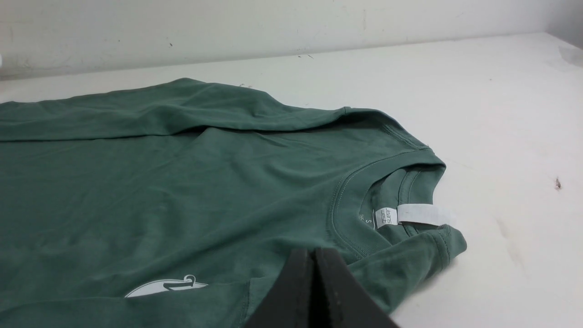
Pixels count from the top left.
**Question:** For this image, determine the depth of the spot at pixel (x=227, y=285).
**Answer:** 30 centimetres

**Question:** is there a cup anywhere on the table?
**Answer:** no, there's no cup

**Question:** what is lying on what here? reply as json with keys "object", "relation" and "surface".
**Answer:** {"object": "green shirt", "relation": "on", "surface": "white table"}

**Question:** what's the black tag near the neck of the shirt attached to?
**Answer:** the tag isn't black, it's white, and it's at the inside of the neckline

**Question:** Work out how far the spot at pixel (x=81, y=290) is from the camera's viewpoint.
**Answer:** 31 centimetres

**Question:** In this photo, does the collar at (x=387, y=200) lie less than 70 centimetres from the point the shot was taken from? Return a boolean.
**Answer:** true

**Question:** Of the spot at pixel (x=104, y=180) and the spot at pixel (x=526, y=244), which has the smaller depth?
**Answer:** the spot at pixel (x=526, y=244)

